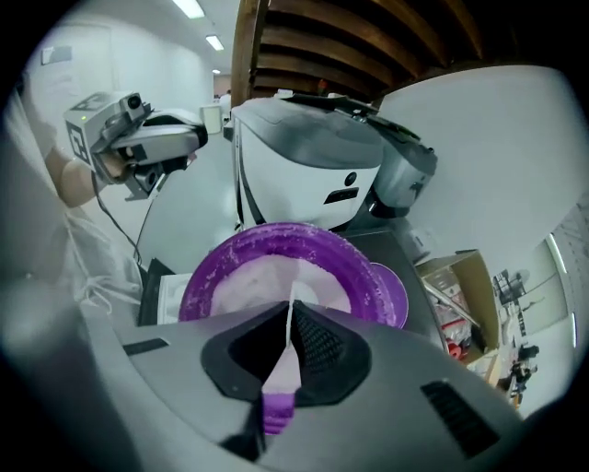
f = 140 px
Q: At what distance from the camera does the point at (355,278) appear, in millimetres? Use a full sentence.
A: The point at (355,278) lies at roughly 142 millimetres from the camera.
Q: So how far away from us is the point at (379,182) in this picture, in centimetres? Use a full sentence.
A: The distance from the camera to the point at (379,182) is 75.2 centimetres.
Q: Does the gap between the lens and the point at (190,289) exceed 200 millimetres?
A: no
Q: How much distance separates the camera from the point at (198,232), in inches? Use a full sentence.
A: Relative to the camera, the point at (198,232) sits at a depth of 48.2 inches.
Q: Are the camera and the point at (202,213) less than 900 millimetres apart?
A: no
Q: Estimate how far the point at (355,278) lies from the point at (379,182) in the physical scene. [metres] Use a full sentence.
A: The segment joining the point at (379,182) and the point at (355,278) has a length of 0.838 metres.
